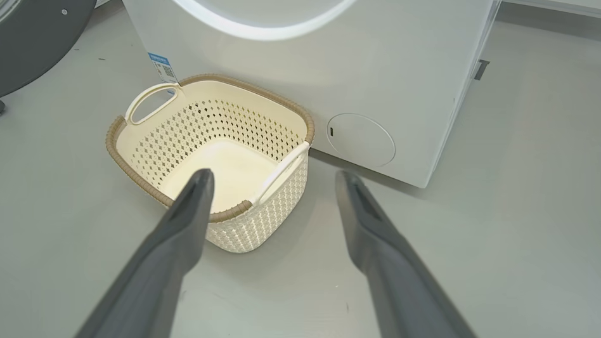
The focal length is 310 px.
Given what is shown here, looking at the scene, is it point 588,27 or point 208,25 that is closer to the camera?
point 208,25

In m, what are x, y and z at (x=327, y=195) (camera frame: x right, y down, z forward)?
(0.045, 0.044, 0.551)

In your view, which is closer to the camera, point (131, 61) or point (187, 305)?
point (187, 305)

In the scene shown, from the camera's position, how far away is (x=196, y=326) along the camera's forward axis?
410 millimetres

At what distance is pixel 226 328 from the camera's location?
410 millimetres

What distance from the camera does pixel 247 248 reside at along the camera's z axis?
1.540ft

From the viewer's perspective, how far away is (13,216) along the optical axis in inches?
21.26

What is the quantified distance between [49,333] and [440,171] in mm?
664

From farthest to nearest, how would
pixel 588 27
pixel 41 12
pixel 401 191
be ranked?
pixel 588 27, pixel 401 191, pixel 41 12

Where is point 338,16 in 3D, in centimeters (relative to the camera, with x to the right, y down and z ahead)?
(4.4, -18.2, 38.4)

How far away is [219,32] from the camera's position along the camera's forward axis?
0.48 meters

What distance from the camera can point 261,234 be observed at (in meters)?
0.46

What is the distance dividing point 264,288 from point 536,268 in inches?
14.80

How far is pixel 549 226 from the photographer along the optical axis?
0.50 meters

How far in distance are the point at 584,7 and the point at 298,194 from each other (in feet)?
2.69

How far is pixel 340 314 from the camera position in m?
0.42

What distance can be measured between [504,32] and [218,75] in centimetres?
75.7
